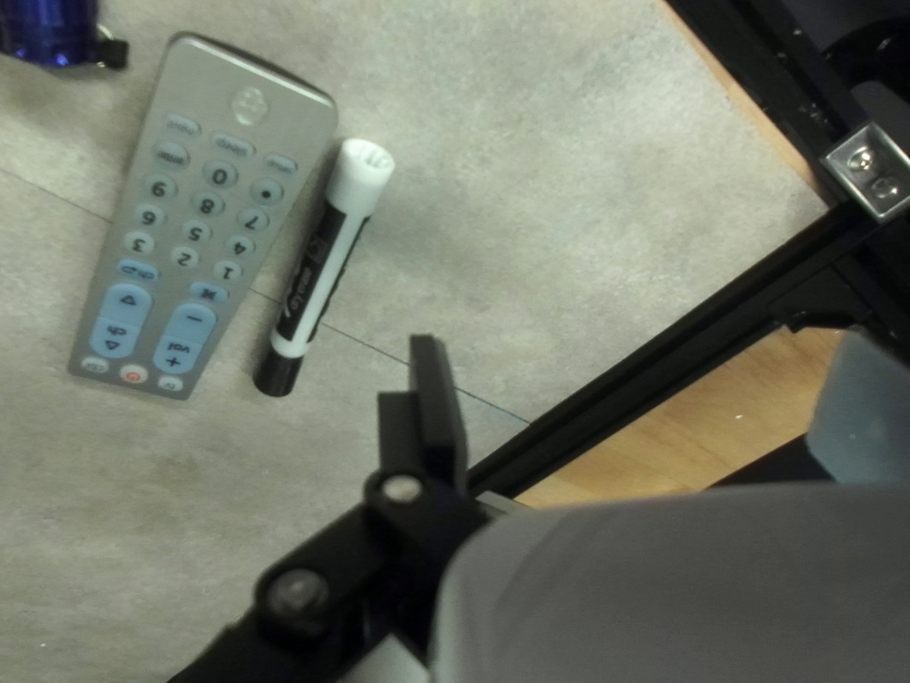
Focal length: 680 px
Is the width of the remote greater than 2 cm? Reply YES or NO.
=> YES
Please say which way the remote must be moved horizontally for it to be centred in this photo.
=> right
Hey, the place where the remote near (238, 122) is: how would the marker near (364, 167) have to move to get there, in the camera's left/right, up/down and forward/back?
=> left 3.4 cm, up 0.5 cm, back 2.7 cm
